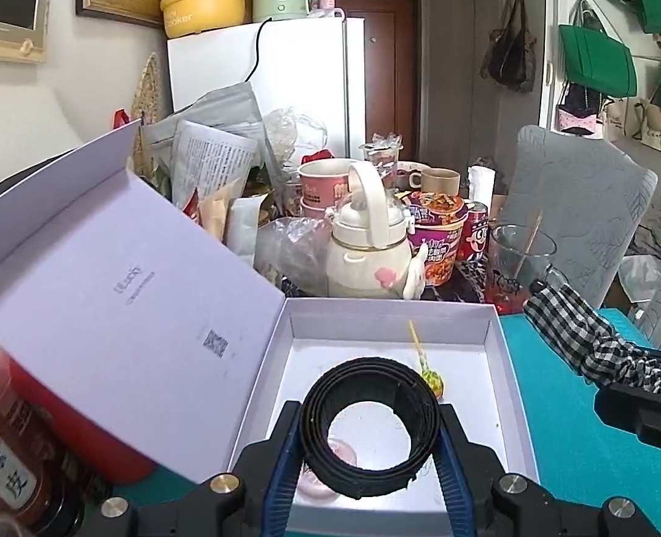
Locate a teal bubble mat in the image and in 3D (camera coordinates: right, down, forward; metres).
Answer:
[569, 464], at (0.211, 0.170, 0.252)

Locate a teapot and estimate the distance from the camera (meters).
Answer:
[366,249], 0.384 meters

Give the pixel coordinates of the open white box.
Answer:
(513, 415)

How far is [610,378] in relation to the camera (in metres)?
0.114

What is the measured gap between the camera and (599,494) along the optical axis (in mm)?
217

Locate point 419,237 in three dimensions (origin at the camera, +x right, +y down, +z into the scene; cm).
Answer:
(11.5, -4.2, 48.3)

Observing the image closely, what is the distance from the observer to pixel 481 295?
0.507 meters

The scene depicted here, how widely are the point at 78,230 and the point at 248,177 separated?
0.348m

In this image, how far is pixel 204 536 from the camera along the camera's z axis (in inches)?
2.25

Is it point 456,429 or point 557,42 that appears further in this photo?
point 557,42

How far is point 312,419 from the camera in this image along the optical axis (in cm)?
10.1

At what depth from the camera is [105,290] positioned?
249mm

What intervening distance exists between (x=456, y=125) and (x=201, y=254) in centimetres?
320.7

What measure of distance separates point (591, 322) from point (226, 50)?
978 millimetres

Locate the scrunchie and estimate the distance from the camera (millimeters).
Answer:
(599,350), 120 millimeters

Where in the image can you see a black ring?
[370, 428]

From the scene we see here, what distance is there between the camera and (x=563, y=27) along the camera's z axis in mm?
1290

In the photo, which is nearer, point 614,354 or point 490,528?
point 490,528

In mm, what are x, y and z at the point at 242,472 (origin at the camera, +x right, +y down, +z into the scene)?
(-23, 49, 81)

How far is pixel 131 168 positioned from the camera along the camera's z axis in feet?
1.651

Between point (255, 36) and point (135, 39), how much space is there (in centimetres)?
31.5

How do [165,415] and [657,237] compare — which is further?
[657,237]
